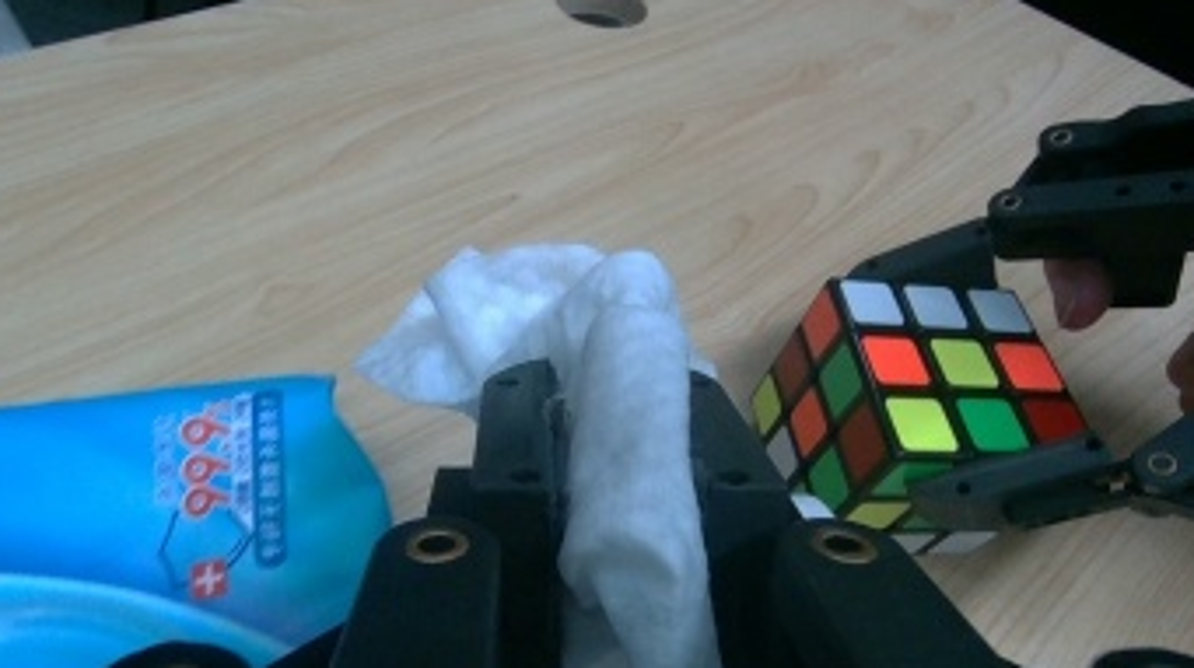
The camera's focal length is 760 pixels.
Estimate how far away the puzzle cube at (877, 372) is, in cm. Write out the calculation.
Physical size ≈ 5.9 cm
Edges: (800, 321), (998, 453)
Size in pixels = √((998 − 800)² + (453 − 321)²) = 238 px
Distance from the camera = focal length × physical size ÷ size in pixels = 760 × 5.9 ÷ 238 = 18.8 cm
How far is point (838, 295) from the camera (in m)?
0.198
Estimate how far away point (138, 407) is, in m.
0.153
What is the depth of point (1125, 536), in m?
0.237
